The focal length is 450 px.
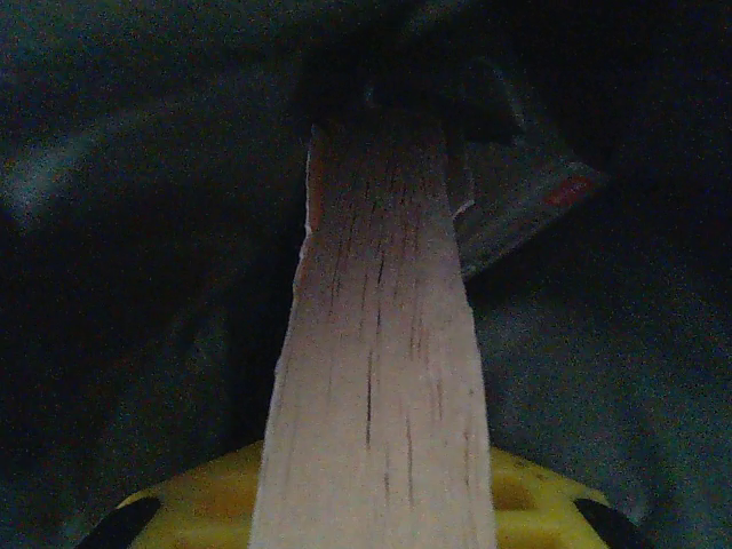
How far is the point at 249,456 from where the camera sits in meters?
0.073

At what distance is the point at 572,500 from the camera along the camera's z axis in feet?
0.205

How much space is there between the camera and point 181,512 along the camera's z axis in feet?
0.198

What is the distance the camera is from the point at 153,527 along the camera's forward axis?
57 millimetres

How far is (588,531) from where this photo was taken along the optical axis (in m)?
0.055

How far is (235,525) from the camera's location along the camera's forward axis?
0.056m
